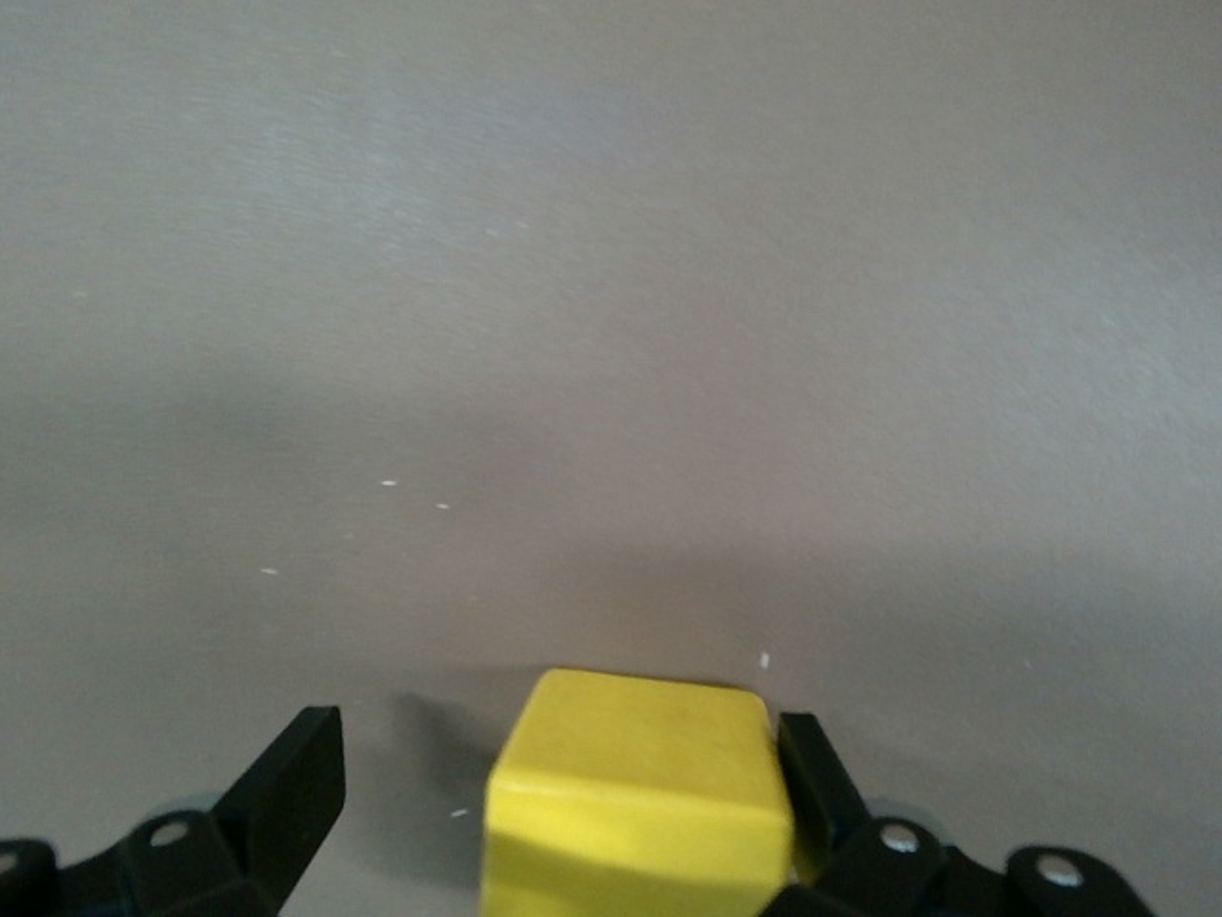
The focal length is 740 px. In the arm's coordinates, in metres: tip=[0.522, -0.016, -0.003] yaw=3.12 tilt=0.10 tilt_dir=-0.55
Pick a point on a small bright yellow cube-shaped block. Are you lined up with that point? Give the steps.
Small bright yellow cube-shaped block: pixel (638, 801)
Spot straight below the gripper: (567, 730)
Offset right in the image ≈ 0.018 m
Offset up in the image ≈ 0.009 m, ignoring height (the point only appears below the landing spot because of the viewpoint)
Image right, in the arm's axes = (cos(yaw), sin(yaw)) = (cos(3.12), sin(3.12)) = (-1.000, 0.022)
Image up, in the arm's axes = (-sin(yaw), cos(yaw)) = (-0.022, -1.000)
Move = offset right · image right + offset up · image up = 0.018 · (-1.000, 0.022) + 0.009 · (-0.022, -1.000) = (-0.018, -0.009) m
Goal = tip + move = (0.522, -0.016) + (-0.018, -0.009) = (0.504, -0.025) m
Length of the move = √((-0.018)² + (-0.009)²) = 0.02012 m
Lined up (within 0.02 m)? 0.02012 ≥ 0.02, so no
